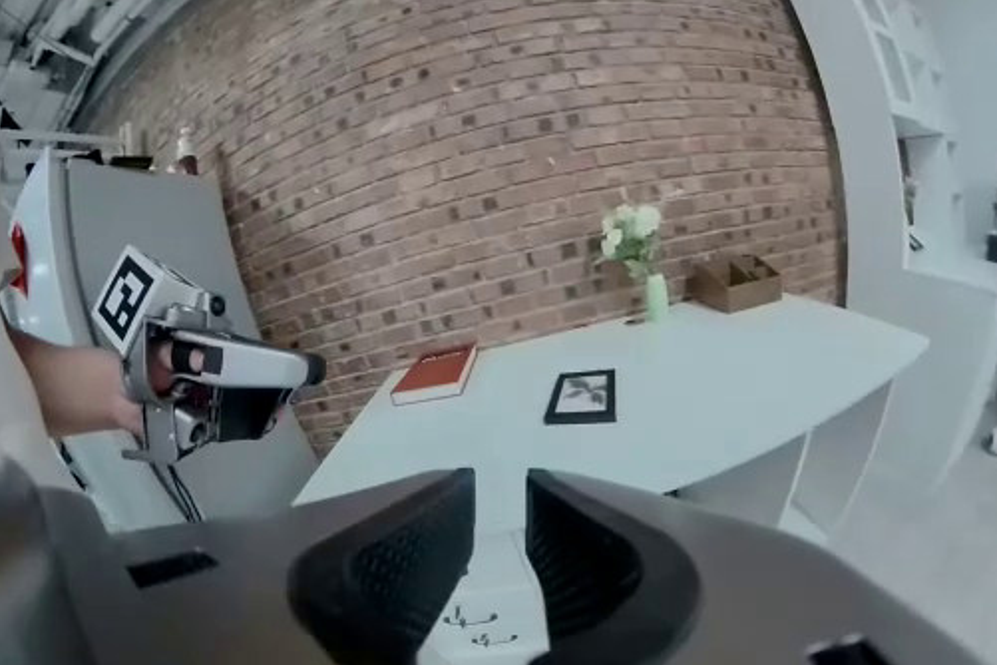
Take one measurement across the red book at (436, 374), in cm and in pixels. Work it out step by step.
Actual size ~ 19.3 cm
Endpoints: (396, 384), (472, 367)
Size in the image = sqrt((472 - 396)**2 + (384 - 367)**2) = 78 px
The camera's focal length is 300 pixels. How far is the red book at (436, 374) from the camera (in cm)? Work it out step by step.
Depth = focal length * actual size / size in the image = 300 * 19.3 / 78 = 74.2 cm
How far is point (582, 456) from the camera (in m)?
0.39
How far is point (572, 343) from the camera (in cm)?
78.5
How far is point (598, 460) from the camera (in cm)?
37.4
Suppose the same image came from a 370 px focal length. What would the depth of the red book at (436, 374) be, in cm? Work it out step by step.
Depth = focal length * actual size / size in the image = 370 * 19.3 / 78 = 91.6 cm
